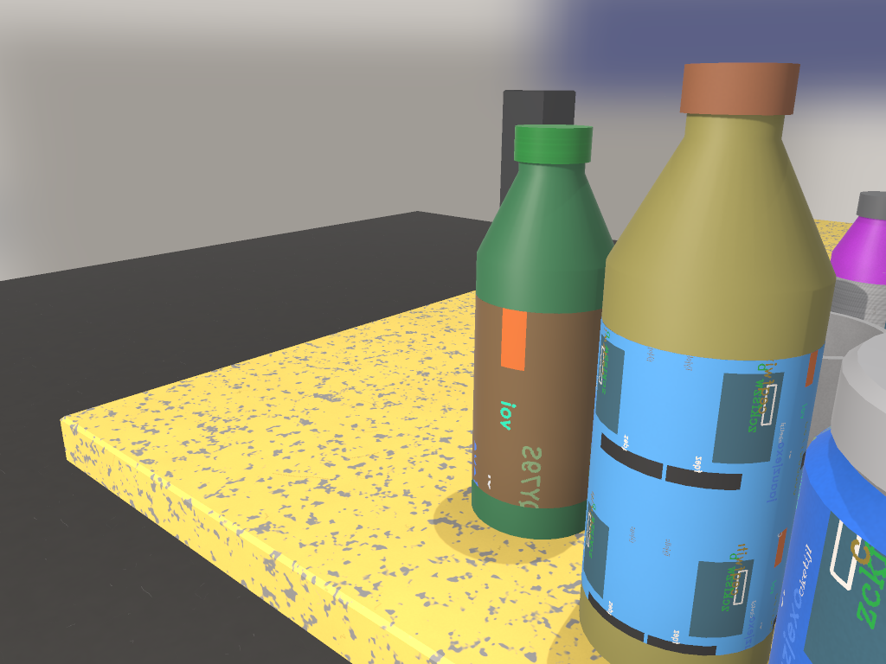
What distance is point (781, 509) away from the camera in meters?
0.220

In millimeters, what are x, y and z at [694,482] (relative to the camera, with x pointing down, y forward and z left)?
(43, 212, -72)

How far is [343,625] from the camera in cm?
28.1

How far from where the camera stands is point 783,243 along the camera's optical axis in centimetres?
19.6

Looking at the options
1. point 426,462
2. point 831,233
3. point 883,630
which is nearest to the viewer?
point 883,630

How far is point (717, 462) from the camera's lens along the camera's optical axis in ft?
0.685

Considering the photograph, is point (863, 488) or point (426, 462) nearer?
point (863, 488)

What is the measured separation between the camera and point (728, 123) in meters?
0.200

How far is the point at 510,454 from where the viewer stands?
305 millimetres

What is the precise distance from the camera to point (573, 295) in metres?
0.281

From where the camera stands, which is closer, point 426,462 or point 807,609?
point 807,609

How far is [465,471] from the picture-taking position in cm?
36.8

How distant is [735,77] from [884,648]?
14.3 cm

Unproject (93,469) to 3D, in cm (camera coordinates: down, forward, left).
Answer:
(7.6, 41.1, 19.3)

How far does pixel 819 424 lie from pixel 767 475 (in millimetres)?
66

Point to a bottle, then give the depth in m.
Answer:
(705, 386), 0.203 m

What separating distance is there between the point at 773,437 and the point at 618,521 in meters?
0.053

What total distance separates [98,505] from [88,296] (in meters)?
2.195
